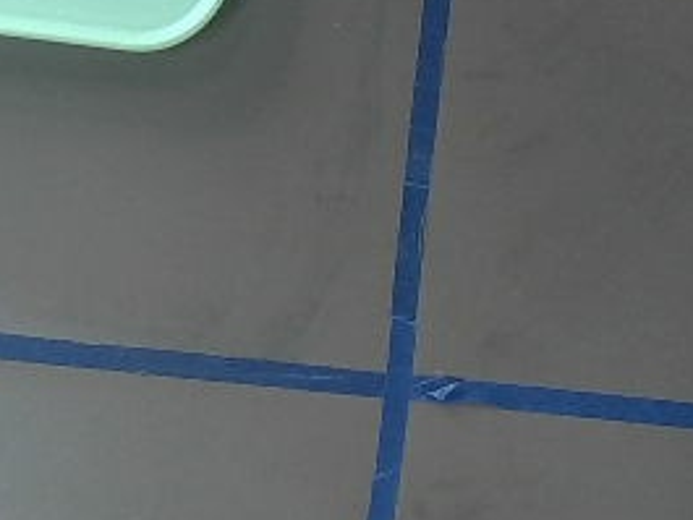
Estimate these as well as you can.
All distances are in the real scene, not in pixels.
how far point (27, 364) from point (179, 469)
Approximately 69 mm
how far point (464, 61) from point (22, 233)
Approximately 176 mm
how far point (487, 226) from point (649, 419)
Approximately 97 mm
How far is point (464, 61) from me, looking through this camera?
Approximately 463 mm
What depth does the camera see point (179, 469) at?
Approximately 458 mm
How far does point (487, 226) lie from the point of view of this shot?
Approximately 463 mm
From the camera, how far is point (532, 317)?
Approximately 463 mm
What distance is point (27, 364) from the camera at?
Approximately 456 mm
